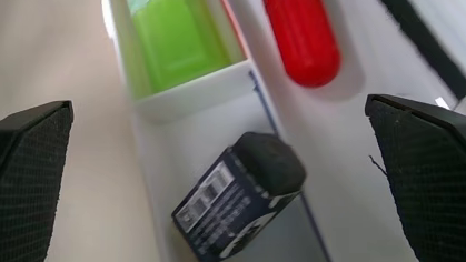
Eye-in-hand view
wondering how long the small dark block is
1.3 inches
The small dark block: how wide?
0.7 inches
